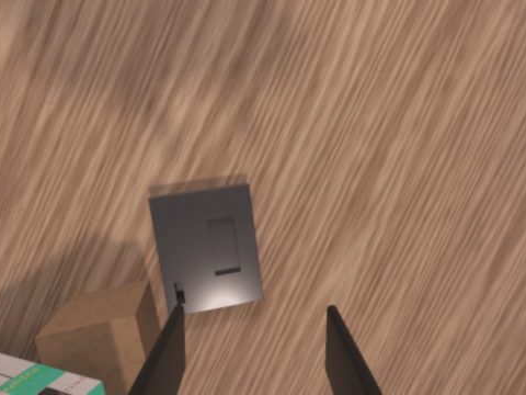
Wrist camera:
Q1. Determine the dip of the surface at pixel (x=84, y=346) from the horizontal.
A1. 0°

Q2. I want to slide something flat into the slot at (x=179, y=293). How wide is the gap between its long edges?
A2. 0.5 centimetres

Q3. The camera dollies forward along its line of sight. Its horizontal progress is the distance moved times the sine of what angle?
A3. 13°

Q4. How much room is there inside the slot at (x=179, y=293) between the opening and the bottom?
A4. 0.9 centimetres

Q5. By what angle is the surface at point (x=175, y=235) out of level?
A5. 0°

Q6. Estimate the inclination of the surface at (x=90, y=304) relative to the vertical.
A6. 0°

